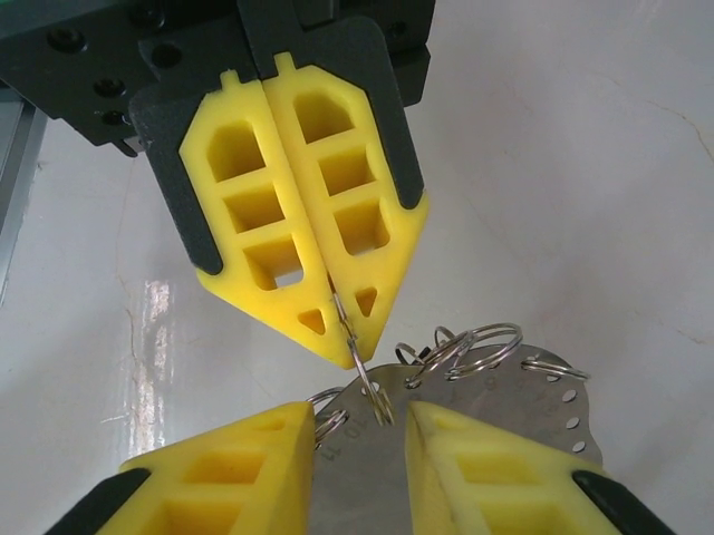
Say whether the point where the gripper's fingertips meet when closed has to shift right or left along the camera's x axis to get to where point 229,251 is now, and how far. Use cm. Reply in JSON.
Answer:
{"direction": "left", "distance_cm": 2.6}

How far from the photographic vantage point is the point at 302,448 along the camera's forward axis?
77 millimetres

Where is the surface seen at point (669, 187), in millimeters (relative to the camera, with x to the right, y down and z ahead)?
(188, -48, 259)

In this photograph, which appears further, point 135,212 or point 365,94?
point 135,212

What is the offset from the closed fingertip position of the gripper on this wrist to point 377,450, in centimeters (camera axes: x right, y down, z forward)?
(0.4, 1.0, 1.0)

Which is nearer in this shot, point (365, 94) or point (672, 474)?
point (365, 94)

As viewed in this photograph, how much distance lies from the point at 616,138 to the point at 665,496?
0.666ft

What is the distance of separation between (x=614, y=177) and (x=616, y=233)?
0.132ft

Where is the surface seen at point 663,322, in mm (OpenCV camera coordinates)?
(157, 28, 221)

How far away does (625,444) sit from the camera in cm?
19.5

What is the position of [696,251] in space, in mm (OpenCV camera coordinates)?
(189, -9, 240)

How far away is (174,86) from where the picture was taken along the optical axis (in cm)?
8.5

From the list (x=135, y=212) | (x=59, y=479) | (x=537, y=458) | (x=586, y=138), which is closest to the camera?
(x=537, y=458)

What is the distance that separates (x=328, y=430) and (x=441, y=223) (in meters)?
0.165

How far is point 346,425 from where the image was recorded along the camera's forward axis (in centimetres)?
10.1

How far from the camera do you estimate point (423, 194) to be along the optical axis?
0.091m

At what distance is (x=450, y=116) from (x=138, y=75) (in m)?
0.218

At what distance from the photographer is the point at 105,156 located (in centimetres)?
25.6

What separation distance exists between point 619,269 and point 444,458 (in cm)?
21.2

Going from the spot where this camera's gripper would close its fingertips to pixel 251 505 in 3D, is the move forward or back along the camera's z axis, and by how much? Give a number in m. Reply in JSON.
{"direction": "back", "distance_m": 0.038}

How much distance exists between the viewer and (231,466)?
7.3 cm

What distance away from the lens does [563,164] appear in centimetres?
26.4

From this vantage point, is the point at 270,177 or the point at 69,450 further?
the point at 69,450

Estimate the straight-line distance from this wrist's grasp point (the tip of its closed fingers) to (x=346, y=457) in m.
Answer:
0.015

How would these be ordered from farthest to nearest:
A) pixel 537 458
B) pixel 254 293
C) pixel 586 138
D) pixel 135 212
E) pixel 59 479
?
pixel 586 138 > pixel 135 212 > pixel 59 479 > pixel 254 293 > pixel 537 458

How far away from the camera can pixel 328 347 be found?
0.091 m

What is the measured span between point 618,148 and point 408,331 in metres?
0.183
